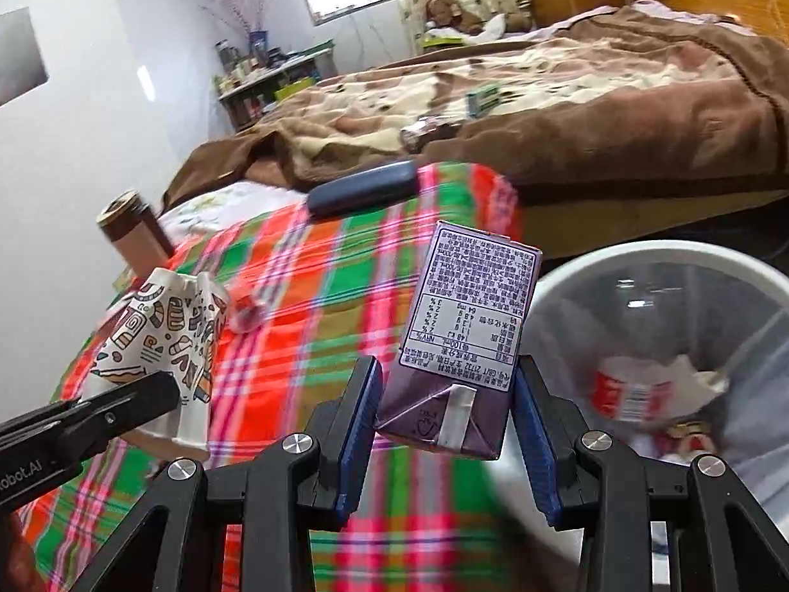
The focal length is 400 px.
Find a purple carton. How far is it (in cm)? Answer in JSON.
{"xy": [467, 339], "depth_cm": 11.0}
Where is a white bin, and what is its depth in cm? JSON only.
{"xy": [765, 294], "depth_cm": 21.4}
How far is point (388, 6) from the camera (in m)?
2.23
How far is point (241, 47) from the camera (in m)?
2.23
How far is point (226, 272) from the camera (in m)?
0.43
